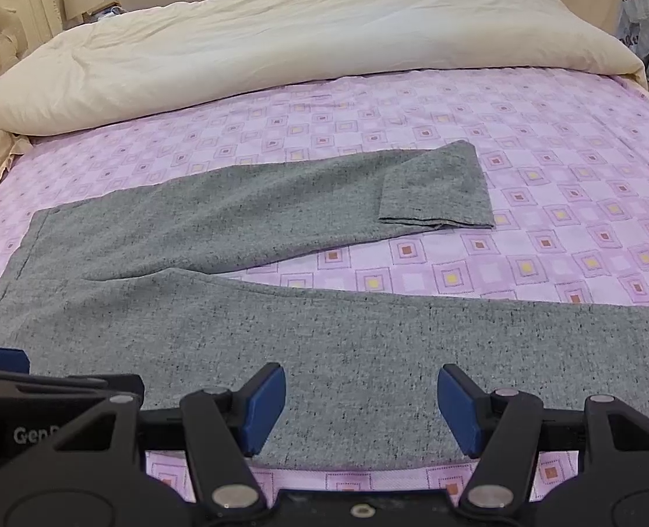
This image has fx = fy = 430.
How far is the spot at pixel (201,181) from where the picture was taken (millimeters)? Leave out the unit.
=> 610
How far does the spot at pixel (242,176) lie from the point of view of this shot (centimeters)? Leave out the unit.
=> 61.2
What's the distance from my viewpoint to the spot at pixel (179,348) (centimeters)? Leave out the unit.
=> 39.9
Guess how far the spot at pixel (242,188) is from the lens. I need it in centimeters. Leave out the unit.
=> 59.4
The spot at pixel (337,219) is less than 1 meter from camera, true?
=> yes
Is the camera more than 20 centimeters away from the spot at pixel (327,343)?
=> yes
